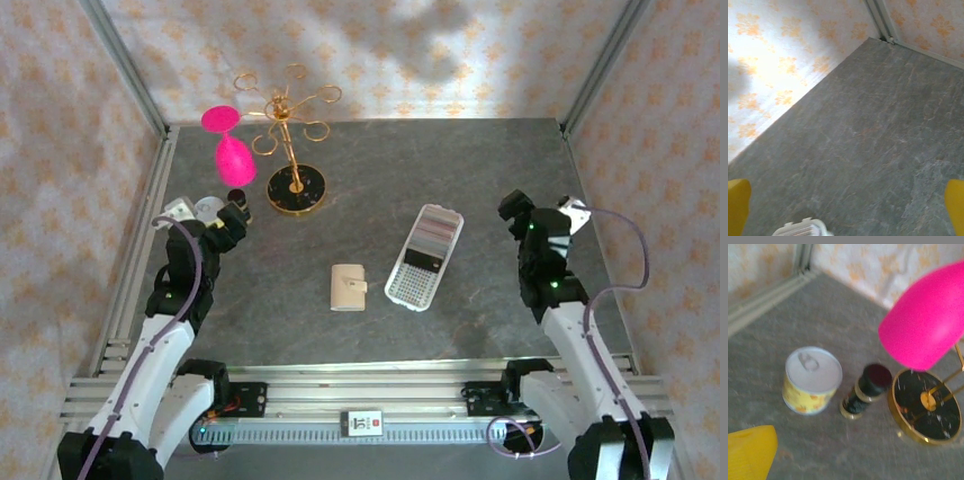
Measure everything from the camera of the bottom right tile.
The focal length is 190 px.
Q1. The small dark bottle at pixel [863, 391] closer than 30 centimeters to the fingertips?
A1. Yep.

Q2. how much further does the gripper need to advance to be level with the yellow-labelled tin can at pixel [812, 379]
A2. ~14.5 centimeters.

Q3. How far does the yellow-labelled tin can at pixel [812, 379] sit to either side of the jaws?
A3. 7.6 centimeters to the left.

